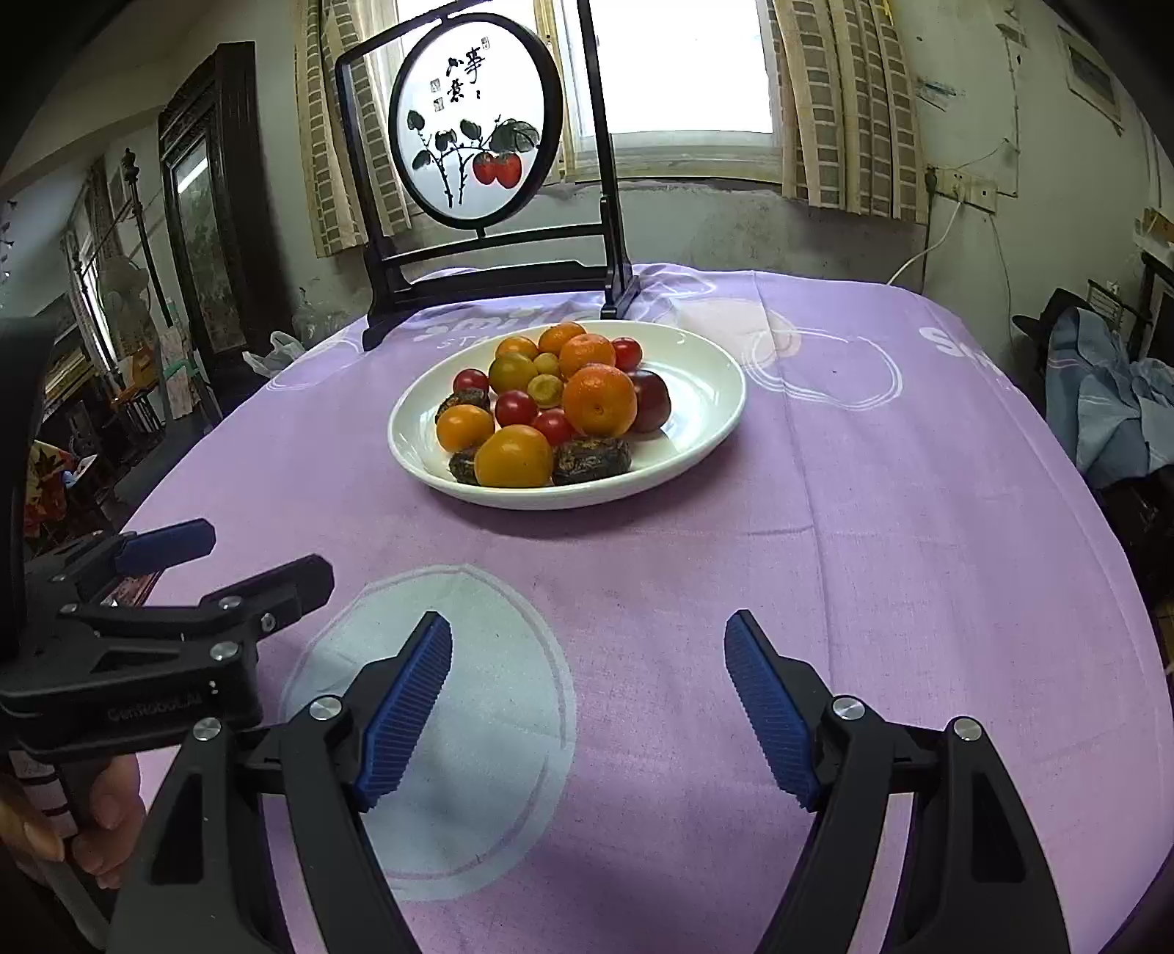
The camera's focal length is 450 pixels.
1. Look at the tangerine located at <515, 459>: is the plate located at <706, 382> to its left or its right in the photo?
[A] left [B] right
B
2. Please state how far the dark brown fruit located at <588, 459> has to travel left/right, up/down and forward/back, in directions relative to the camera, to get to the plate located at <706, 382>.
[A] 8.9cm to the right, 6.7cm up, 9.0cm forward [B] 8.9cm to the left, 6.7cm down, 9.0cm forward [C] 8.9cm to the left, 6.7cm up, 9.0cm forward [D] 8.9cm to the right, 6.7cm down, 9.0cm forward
A
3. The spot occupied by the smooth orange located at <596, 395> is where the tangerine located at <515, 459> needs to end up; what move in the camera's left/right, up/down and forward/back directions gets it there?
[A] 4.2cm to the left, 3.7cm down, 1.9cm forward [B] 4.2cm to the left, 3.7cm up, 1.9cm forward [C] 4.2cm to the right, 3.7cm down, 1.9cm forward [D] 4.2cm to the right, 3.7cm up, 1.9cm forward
D
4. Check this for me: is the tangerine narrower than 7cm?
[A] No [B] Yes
B
